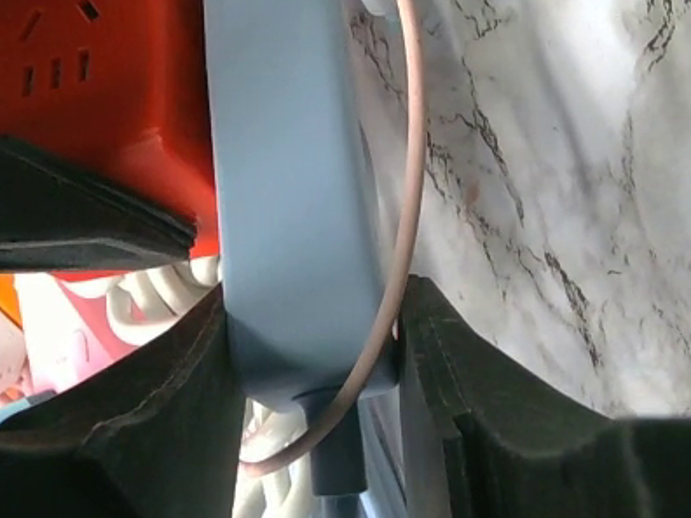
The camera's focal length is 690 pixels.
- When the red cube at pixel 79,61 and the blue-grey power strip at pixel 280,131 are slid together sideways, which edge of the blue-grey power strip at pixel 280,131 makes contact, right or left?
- left
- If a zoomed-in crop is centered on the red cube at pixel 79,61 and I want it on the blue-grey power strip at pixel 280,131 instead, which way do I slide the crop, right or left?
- right
